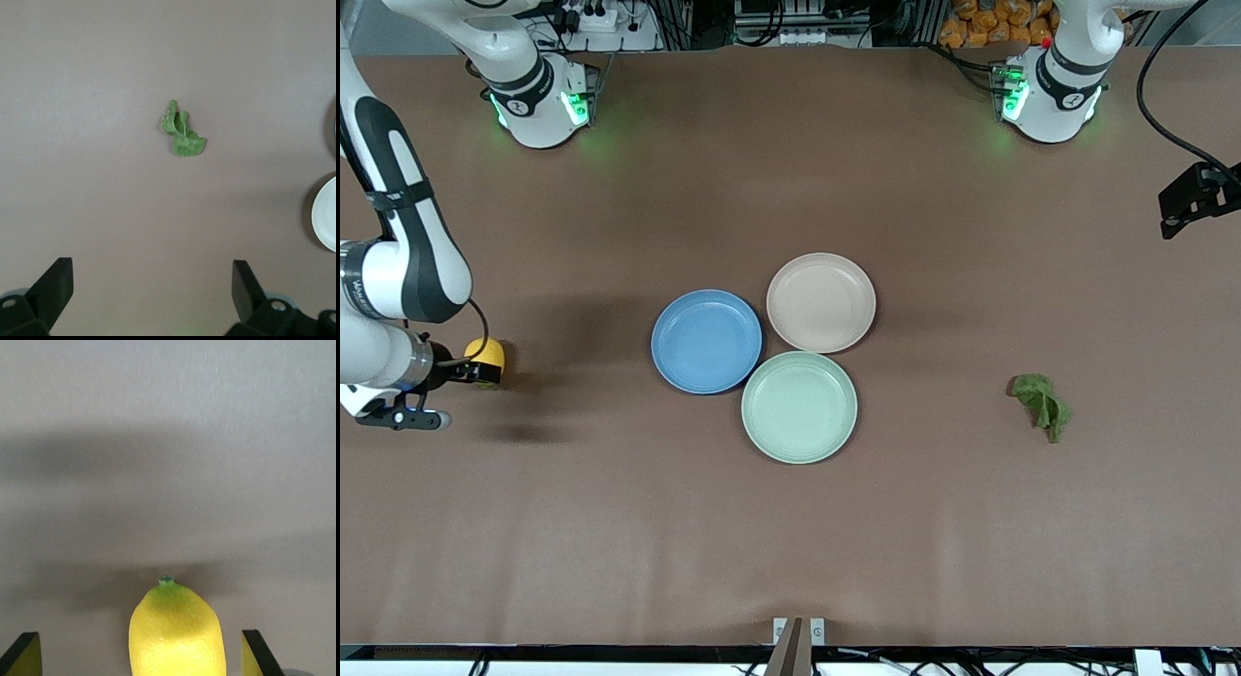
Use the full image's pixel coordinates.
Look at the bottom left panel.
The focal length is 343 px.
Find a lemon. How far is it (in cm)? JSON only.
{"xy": [174, 662], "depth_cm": 18.9}
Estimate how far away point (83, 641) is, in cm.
24.6
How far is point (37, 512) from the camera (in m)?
0.221
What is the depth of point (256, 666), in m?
0.124
